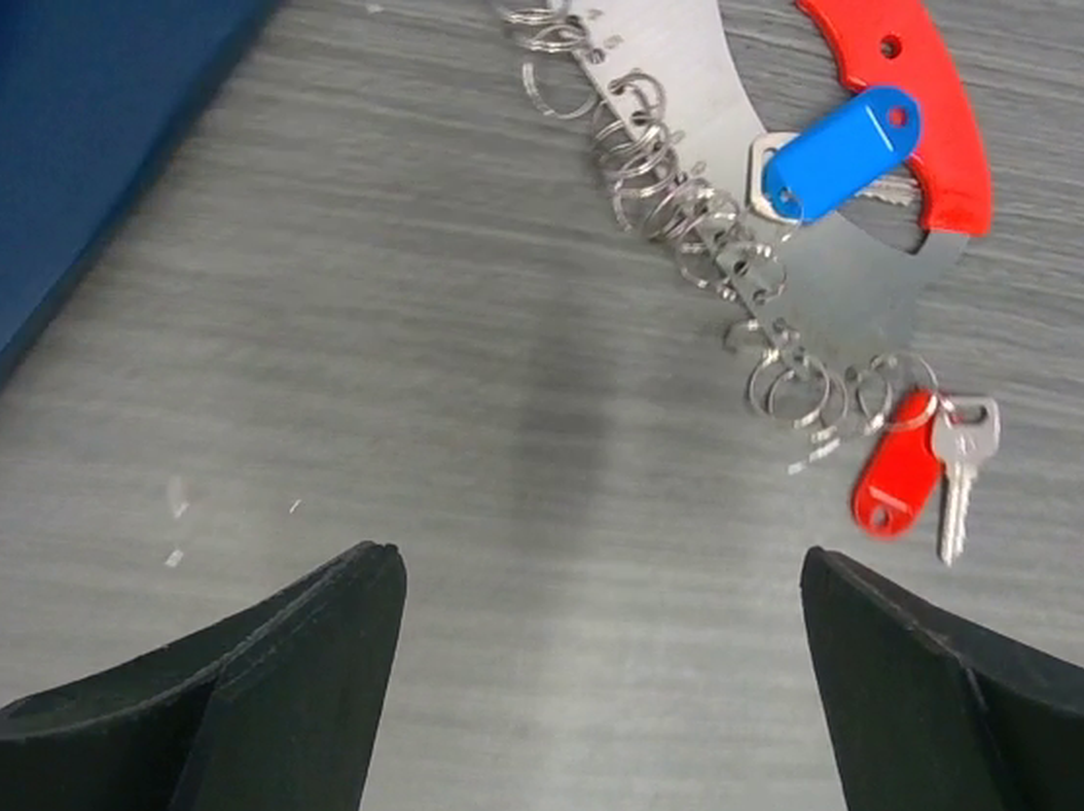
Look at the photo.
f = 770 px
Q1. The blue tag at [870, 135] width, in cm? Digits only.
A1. 2.2

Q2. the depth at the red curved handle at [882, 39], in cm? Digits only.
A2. 21.5

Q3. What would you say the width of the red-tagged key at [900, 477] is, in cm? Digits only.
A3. 2.2

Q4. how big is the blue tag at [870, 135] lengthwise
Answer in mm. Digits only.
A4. 50

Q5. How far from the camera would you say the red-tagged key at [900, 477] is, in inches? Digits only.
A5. 9.2

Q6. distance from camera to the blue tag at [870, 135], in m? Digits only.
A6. 0.213

